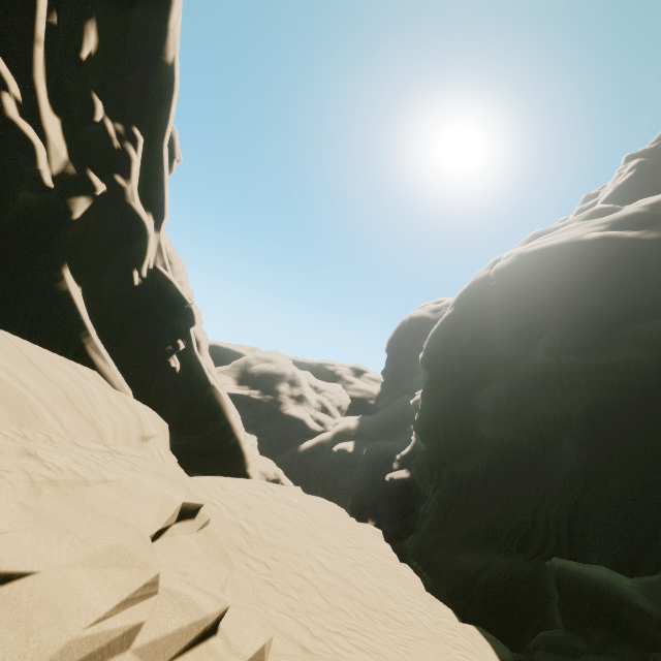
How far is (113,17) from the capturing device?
9531 millimetres

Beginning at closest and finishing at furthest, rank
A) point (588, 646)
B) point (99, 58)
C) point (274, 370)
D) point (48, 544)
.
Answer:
1. point (48, 544)
2. point (99, 58)
3. point (588, 646)
4. point (274, 370)

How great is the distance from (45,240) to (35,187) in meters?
1.61

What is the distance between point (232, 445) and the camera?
73.6 feet

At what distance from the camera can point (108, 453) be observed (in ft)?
17.5

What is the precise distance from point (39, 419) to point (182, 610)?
4904 mm

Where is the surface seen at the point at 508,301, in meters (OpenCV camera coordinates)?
(15.60, -2.58, 28.94)

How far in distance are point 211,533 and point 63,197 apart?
10420mm

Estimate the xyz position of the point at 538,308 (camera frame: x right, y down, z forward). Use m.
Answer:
(16.65, -1.78, 26.44)

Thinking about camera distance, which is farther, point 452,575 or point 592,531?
point 452,575

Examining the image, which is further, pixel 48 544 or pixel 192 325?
pixel 192 325

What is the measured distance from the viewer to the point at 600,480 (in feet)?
60.2

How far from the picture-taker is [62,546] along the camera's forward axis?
2586 millimetres

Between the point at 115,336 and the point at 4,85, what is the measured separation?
9282 millimetres

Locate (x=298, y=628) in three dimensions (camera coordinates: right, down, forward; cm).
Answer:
(-59, 557, 618)

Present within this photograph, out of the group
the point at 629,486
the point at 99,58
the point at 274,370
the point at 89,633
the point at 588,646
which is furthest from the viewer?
the point at 274,370

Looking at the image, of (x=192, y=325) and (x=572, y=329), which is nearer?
(x=192, y=325)

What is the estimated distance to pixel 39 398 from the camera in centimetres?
650

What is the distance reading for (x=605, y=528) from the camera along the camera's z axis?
16641 millimetres

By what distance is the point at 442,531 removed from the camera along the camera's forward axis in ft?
88.8

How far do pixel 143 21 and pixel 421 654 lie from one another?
60.5 feet

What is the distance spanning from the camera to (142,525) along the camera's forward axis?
3328mm

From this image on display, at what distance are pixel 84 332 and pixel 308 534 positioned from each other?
10.5m
